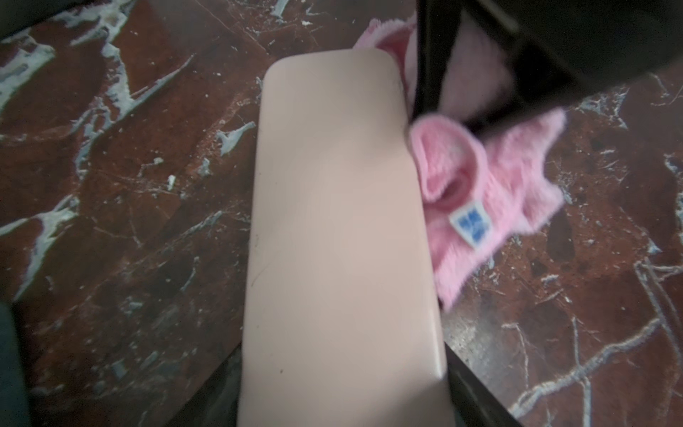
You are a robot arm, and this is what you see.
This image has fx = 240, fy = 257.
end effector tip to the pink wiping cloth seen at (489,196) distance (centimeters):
8
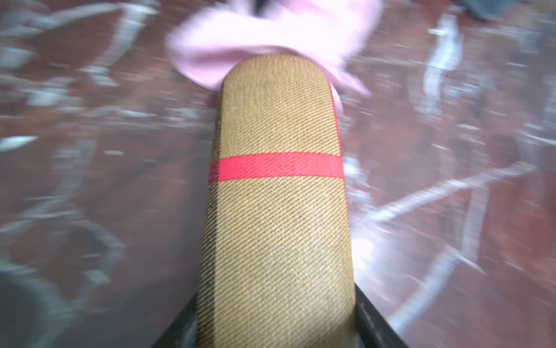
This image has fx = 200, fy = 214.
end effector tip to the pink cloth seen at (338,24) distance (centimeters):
18
